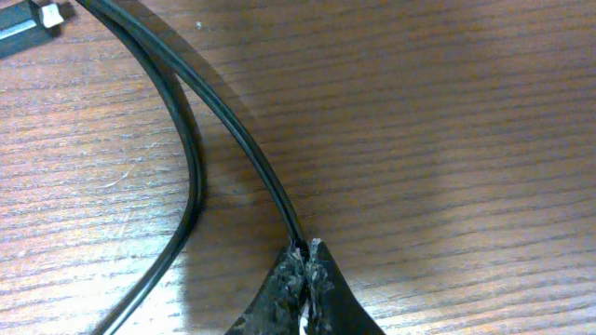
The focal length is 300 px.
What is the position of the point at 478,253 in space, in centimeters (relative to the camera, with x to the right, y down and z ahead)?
(6.3, 3.0, 10.4)

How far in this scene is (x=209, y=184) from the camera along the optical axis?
0.098 m

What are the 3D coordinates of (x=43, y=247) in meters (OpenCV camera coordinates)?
(-0.080, 0.026, 0.095)

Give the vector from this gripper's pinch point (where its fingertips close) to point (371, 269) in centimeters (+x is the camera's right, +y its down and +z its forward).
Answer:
(2.6, 0.0, 0.7)

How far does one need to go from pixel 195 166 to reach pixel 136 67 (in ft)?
0.121

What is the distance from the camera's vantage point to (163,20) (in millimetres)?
96

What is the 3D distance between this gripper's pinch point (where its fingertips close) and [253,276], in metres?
0.014

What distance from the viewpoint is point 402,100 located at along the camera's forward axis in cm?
10.2

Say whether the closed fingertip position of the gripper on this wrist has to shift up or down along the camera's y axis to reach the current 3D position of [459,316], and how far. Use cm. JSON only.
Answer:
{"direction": "down", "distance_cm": 1.7}

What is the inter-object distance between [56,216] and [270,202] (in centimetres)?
6.8

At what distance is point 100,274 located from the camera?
96 mm

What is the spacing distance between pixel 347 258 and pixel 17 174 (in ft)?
0.358

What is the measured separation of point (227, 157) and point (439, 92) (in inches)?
2.93

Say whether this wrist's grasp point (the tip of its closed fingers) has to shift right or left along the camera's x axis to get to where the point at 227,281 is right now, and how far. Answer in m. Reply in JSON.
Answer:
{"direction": "left", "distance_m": 0.022}

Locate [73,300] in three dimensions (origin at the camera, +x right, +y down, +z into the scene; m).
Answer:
(-0.071, 0.043, 0.096)

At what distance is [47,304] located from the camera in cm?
9.5

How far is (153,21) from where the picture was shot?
0.315ft

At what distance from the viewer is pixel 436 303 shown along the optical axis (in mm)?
103

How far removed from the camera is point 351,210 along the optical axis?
0.101 metres

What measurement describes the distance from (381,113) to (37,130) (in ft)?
0.363

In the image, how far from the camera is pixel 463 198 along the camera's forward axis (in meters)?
0.103
